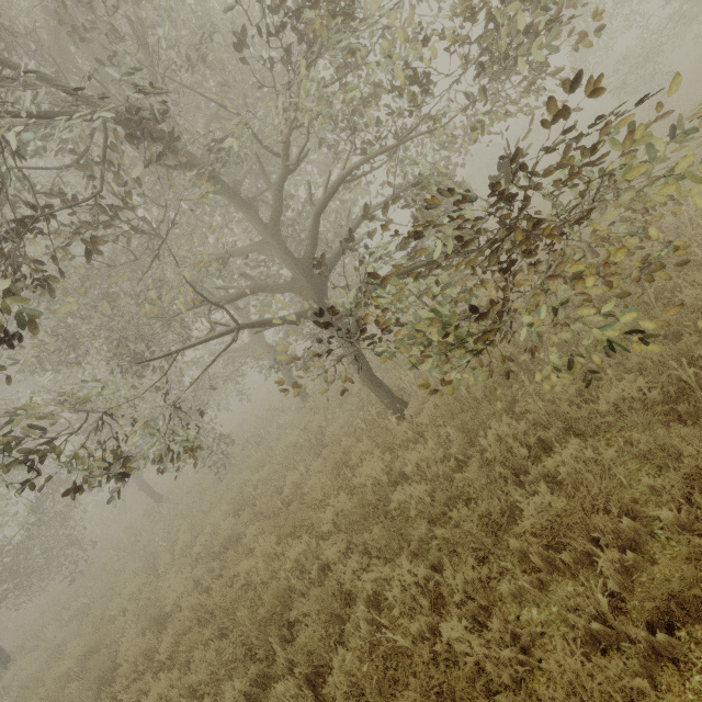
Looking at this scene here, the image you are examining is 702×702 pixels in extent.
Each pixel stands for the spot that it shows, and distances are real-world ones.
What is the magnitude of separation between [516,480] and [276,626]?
3.71 metres

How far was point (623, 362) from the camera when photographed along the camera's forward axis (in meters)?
4.30

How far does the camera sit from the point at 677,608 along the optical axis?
227 centimetres

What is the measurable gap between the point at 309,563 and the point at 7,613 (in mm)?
25191

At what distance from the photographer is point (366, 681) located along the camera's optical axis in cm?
328

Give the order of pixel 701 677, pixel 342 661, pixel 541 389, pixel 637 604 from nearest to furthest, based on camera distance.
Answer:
pixel 701 677
pixel 637 604
pixel 342 661
pixel 541 389

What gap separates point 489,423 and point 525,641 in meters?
2.42

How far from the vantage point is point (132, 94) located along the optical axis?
10.6ft

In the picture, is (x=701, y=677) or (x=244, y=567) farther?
(x=244, y=567)

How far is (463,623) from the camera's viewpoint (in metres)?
3.05

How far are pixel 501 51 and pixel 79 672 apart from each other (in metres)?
13.5

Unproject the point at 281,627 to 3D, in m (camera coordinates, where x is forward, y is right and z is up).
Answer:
(4.76, -0.94, -3.75)

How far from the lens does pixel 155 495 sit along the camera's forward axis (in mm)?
16500

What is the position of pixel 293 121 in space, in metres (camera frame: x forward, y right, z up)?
(5.16, -0.85, 3.38)

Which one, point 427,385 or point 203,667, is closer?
point 427,385

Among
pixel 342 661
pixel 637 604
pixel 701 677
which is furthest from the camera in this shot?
pixel 342 661

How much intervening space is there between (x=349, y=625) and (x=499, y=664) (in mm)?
1891

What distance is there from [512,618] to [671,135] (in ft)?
13.8

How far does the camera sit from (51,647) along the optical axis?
9727mm

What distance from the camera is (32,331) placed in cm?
332

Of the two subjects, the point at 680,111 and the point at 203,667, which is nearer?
the point at 203,667

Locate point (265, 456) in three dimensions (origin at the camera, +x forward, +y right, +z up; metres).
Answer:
(11.59, -2.81, -3.50)

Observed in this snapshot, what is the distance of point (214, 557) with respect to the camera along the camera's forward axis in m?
8.02
